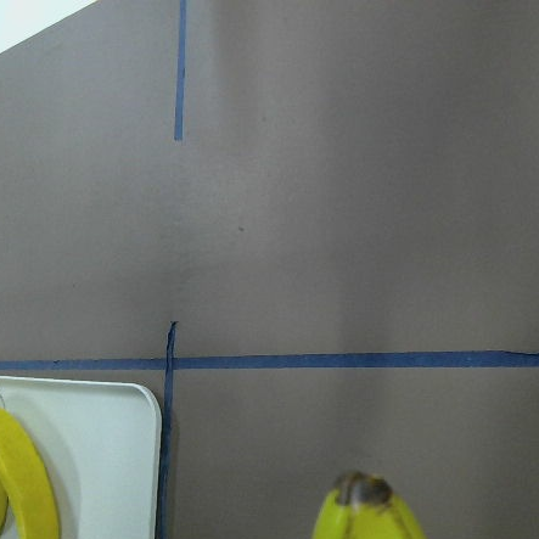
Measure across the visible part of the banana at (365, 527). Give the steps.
Actual size ≈ 2.5 cm
Edge pixels: (314, 527), (420, 527)
Size in pixels = 420 - 314 = 106 px
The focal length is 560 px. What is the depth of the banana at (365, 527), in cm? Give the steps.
Distance from the camera = focal length * actual size / size in pixels = 560 * 2.5 / 106 = 13.2 cm
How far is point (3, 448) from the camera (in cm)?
55.3
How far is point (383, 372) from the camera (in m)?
0.38
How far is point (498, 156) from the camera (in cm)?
36.1
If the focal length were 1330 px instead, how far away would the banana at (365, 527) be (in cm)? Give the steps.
Distance from the camera = focal length * actual size / size in pixels = 1330 * 2.5 / 106 = 31.4 cm
